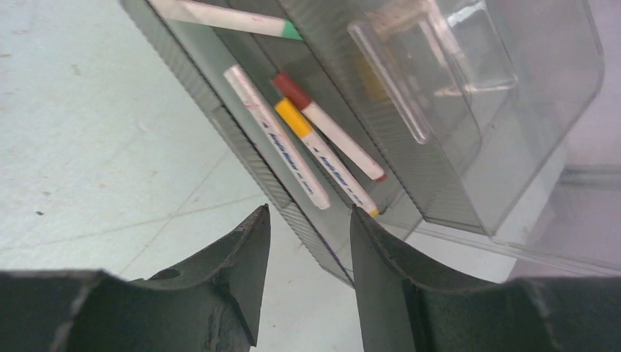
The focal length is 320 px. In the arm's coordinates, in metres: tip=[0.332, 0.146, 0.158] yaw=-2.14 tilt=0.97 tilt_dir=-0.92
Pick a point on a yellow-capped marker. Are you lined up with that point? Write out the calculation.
Yellow-capped marker: at (285, 109)
Where the gripper would land if lowered straight down: (234, 194)
Gap right in the image ≈ 0.020 m
Gap up in the image ≈ 0.065 m
Image right, in the arm's axes = (cos(yaw), sin(yaw)) = (cos(-2.14), sin(-2.14)) = (-0.539, -0.842)
Image up, in the arm's axes = (-sin(yaw), cos(yaw)) = (0.842, -0.539)
Move = gap right * image right + gap up * image up = 0.020 * (-0.539, -0.842) + 0.065 * (0.842, -0.539) = (0.044, -0.052) m
Target = tip + move = (0.332, 0.146) + (0.044, -0.052) = (0.376, 0.094) m
Distance to move = sqrt(0.044^2 + (-0.052)^2) = 0.068 m
Lined up (within 0.02 m)? 0.068 >= 0.02, so no
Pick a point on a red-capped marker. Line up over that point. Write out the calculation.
Red-capped marker: at (285, 84)
Where the gripper would land if lowered straight down: (234, 194)
Gap right in the image ≈ 0.019 m
Gap up in the image ≈ 0.082 m
Image right, in the arm's axes = (cos(yaw), sin(yaw)) = (cos(-2.14), sin(-2.14)) = (-0.539, -0.842)
Image up, in the arm's axes = (-sin(yaw), cos(yaw)) = (0.842, -0.539)
Move = gap right * image right + gap up * image up = 0.019 * (-0.539, -0.842) + 0.082 * (0.842, -0.539) = (0.059, -0.060) m
Target = tip + move = (0.332, 0.146) + (0.059, -0.060) = (0.391, 0.086) m
Distance to move = sqrt(0.059^2 + (-0.060)^2) = 0.084 m
Lined up already (within 0.02 m)? 0.084 >= 0.02, so no
